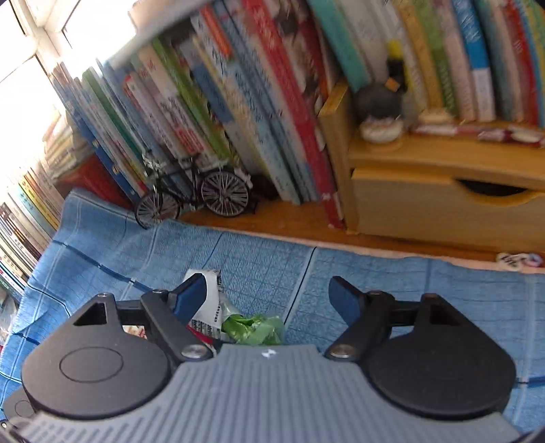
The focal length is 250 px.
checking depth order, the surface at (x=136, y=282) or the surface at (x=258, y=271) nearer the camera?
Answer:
The surface at (x=258, y=271)
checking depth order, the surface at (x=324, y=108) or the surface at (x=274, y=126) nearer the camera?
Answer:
The surface at (x=324, y=108)
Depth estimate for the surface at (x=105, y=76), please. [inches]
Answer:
8.6 in
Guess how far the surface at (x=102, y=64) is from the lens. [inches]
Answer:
8.1 in
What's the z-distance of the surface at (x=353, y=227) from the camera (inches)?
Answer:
9.3 in
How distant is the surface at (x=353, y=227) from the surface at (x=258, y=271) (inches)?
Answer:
4.0 in
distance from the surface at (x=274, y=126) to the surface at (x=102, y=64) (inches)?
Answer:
8.7 in
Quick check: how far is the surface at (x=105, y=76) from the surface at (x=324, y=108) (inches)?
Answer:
10.1 in
